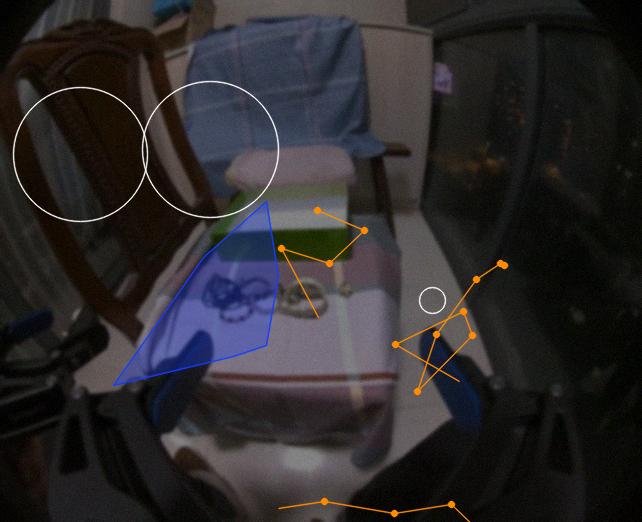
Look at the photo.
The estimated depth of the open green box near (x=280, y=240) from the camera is 0.45 m.
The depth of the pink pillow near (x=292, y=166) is 0.70 m.
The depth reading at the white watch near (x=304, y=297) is 0.41 m.
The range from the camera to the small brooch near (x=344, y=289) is 0.40 m.
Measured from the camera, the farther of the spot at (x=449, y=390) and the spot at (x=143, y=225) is the spot at (x=143, y=225).
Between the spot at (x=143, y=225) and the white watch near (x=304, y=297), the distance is 0.32 m.
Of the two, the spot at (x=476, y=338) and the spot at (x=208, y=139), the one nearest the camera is the spot at (x=476, y=338).
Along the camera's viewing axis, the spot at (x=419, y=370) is 0.69 m out.
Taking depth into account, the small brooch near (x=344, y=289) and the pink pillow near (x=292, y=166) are 0.45 m apart.
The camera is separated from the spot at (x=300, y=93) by 1.00 m.
